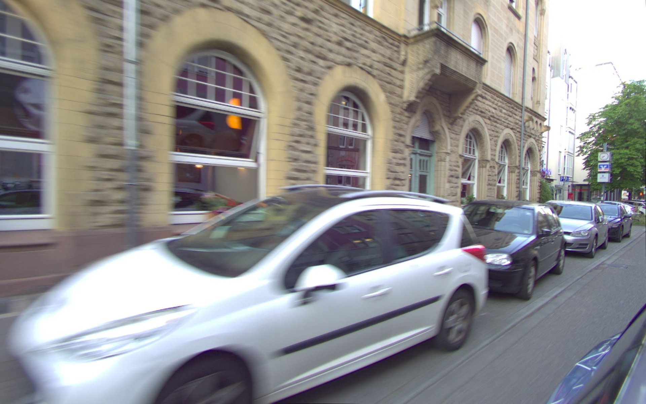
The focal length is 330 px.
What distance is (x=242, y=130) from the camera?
672cm

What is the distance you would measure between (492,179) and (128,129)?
12895mm

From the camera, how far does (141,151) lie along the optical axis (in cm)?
485

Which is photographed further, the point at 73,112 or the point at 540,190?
the point at 540,190

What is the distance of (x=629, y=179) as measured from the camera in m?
26.9

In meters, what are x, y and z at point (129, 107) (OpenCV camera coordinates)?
(-2.67, -1.23, 4.71)

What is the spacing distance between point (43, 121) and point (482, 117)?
12.8 meters

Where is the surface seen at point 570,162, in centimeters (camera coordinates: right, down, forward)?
(2919, -400, 3876)

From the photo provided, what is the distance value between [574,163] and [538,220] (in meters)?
44.6

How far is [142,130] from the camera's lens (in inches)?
190

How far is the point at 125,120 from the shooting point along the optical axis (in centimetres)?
473

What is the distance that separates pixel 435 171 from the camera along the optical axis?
11.0 m

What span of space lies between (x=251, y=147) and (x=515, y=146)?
13.2 metres

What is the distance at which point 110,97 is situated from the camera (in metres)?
4.57

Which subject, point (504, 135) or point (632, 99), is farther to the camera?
point (632, 99)

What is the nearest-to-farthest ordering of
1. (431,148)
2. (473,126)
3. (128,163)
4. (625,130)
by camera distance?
(128,163) → (431,148) → (473,126) → (625,130)

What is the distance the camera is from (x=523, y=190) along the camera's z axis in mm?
15451

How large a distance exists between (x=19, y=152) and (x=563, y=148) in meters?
44.6

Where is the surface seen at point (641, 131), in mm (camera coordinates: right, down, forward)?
(25491, -5040, 26369)

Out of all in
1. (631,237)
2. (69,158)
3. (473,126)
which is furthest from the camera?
(631,237)

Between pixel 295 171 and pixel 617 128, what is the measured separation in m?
34.9

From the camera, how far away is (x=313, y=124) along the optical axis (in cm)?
695

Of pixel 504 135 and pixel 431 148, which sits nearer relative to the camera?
pixel 431 148
